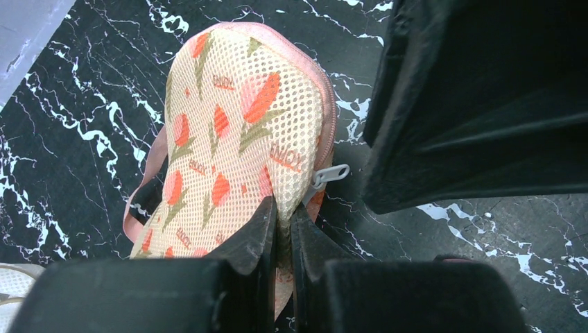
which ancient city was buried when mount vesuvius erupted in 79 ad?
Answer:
pompeii
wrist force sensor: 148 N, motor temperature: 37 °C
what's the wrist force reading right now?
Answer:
148 N
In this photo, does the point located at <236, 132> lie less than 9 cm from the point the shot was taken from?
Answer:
No
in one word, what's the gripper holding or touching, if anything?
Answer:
bag
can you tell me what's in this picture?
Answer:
a black gripper is at a cream and pink zip-up bag with a tulip print, lying on a dark surface with white marble-like veins.
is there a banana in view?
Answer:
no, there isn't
